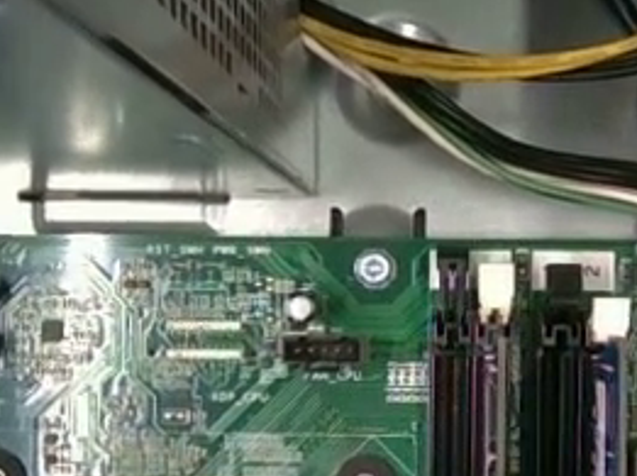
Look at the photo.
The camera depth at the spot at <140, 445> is 19.7 centimetres.
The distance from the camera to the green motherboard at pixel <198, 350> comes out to 19.7 centimetres.
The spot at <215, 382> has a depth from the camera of 19.6 centimetres.
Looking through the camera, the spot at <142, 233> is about 20.3 centimetres away.
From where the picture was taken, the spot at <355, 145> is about 20.6 centimetres away.
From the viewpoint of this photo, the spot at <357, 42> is 18.1 centimetres away.
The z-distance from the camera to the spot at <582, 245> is 18.9 centimetres.
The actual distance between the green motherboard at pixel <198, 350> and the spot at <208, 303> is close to 0.9 centimetres.
